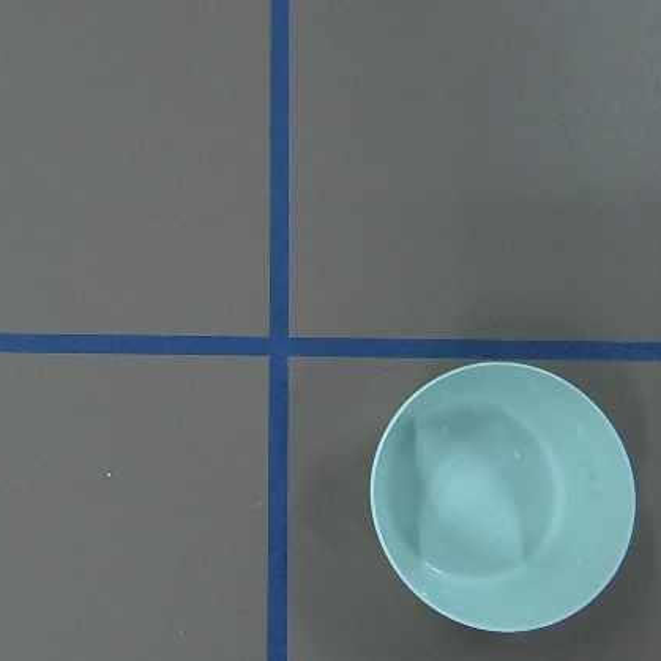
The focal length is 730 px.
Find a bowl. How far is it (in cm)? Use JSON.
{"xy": [505, 492], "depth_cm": 37.4}
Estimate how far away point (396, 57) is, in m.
0.396
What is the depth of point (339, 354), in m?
0.381
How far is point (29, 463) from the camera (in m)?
0.373
